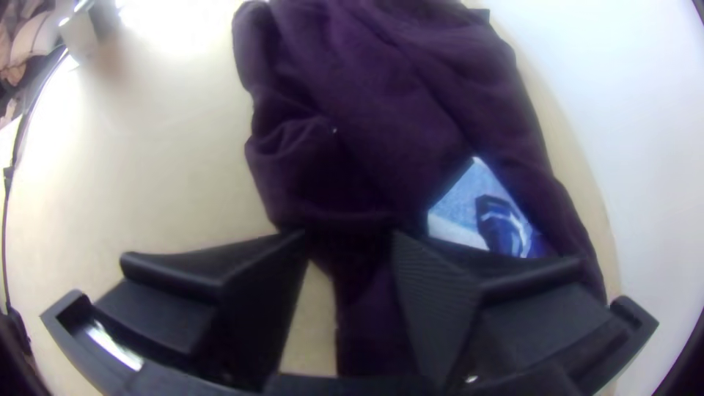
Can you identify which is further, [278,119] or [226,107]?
[226,107]

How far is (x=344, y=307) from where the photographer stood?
10.8cm

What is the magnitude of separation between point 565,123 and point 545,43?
1.125 feet

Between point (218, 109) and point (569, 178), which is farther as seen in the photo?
point (569, 178)

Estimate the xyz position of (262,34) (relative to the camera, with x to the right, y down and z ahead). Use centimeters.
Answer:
(-6.0, -8.9, 14.4)

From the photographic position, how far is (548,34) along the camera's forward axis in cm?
43.1

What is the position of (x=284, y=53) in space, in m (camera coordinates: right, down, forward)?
(-0.042, -0.072, 0.142)

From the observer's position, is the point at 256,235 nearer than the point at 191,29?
Yes

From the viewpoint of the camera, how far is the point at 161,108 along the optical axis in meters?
0.14

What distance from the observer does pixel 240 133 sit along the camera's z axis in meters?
0.15

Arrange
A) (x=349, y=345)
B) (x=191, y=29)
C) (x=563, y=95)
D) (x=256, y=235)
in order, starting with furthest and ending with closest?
1. (x=563, y=95)
2. (x=191, y=29)
3. (x=256, y=235)
4. (x=349, y=345)

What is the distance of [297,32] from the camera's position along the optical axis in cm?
14.3

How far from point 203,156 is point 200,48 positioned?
113 mm

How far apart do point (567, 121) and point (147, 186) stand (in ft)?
1.68

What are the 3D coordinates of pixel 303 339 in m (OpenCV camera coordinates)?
(-0.025, 0.088, 0.106)

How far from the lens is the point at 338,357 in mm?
99

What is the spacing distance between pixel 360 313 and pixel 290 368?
0.166 feet

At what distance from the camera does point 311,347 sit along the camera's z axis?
4.11 inches

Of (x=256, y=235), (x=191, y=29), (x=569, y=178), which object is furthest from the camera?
(x=569, y=178)

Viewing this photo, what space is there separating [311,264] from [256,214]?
0.04 metres

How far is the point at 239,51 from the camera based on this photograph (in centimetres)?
14.3

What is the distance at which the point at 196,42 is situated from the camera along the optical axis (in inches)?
6.91

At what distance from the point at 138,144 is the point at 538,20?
0.81 metres
